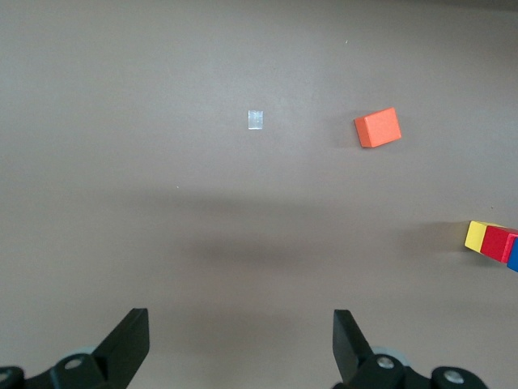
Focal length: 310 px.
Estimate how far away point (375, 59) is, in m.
0.508
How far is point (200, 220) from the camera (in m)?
0.543
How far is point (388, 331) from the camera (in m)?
0.595
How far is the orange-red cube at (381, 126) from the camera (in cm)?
45.0
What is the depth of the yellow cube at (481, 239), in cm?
53.0
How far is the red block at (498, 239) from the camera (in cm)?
48.8
